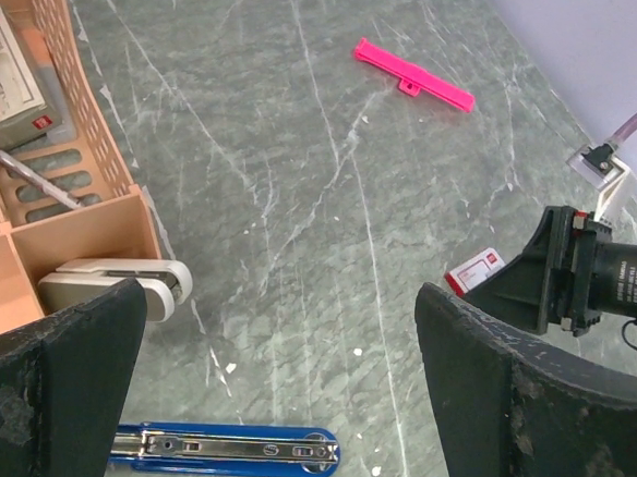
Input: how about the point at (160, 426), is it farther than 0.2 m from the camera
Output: yes
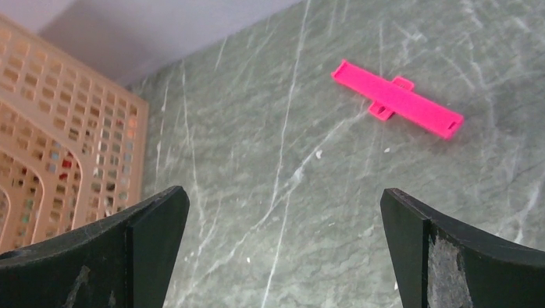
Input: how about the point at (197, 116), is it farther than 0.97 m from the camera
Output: no
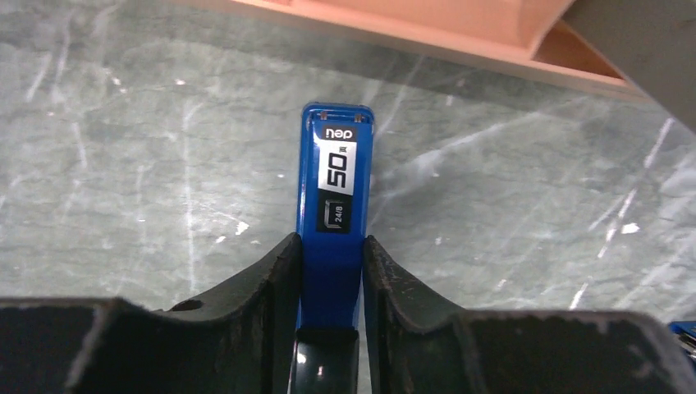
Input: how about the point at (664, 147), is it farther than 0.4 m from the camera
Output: no
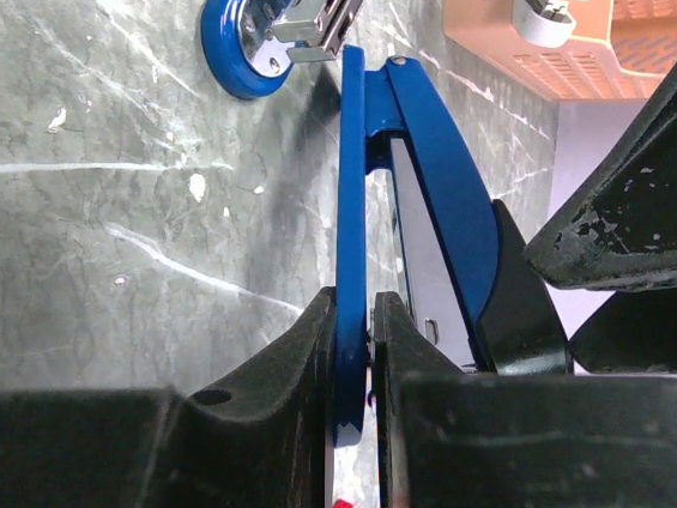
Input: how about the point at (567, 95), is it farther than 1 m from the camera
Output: no
